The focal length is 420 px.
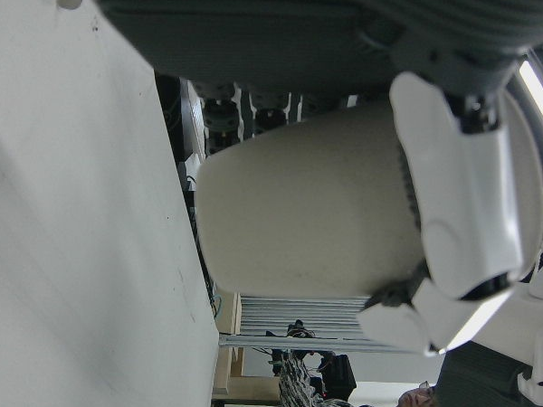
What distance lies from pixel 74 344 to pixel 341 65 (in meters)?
0.42

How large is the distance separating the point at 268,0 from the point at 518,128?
6.5cm

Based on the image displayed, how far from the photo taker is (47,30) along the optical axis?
1.136 ft

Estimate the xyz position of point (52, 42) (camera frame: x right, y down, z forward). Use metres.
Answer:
(-0.187, -0.138, 0.353)

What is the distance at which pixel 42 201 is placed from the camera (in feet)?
1.15

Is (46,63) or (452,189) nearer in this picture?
(452,189)

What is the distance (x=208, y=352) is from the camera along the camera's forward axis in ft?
4.05

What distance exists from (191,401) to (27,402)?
2.459ft

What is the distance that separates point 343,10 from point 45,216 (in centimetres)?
35.4

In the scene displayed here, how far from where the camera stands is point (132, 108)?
54.6 centimetres

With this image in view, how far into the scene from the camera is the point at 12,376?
0.32 meters

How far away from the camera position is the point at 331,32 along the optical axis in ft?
0.25

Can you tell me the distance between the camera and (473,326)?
0.306ft

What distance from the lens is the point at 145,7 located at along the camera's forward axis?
0.07 m

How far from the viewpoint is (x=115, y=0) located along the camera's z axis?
7.4 cm

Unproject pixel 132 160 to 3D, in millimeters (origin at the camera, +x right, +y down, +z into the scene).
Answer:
(-184, -57, 554)

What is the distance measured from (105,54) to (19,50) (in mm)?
155

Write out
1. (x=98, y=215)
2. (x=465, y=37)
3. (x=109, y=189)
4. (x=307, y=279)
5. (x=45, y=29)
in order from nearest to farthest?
(x=465, y=37) < (x=307, y=279) < (x=45, y=29) < (x=98, y=215) < (x=109, y=189)

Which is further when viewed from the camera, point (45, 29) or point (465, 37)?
point (45, 29)

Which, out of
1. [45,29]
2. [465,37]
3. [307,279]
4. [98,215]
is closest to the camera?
[465,37]

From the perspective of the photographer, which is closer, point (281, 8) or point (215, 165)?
point (281, 8)

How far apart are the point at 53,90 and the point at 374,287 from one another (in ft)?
1.14

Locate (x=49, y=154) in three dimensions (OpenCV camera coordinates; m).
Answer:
(-0.191, -0.042, 0.358)
